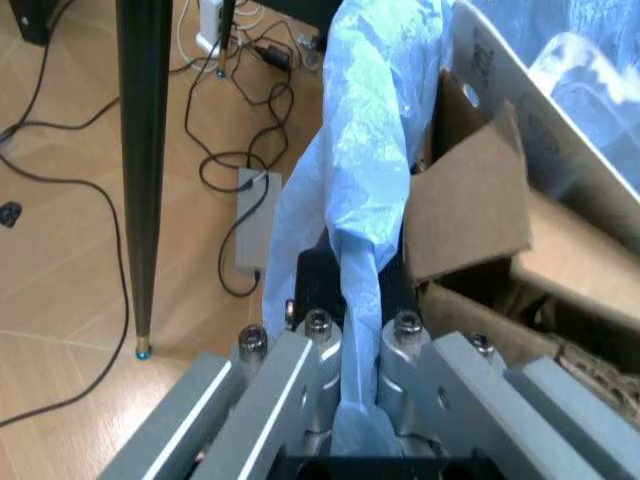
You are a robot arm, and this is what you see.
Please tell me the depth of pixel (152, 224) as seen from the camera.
Around 484 mm.
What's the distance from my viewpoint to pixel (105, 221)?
Around 845 mm.
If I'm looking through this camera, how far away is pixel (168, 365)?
Around 763 mm.
